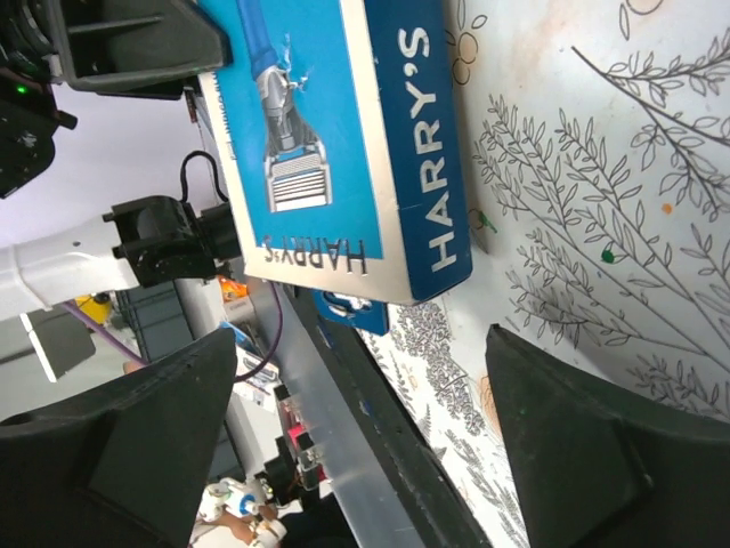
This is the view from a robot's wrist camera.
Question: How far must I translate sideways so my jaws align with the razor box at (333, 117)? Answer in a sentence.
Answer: The left/right displacement of the razor box at (333, 117) relative to the tool tip is 0.9 cm to the left.

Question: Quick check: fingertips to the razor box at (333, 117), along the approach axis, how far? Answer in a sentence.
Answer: The gripper's remaining advance to be level with the razor box at (333, 117) is 4.8 cm.

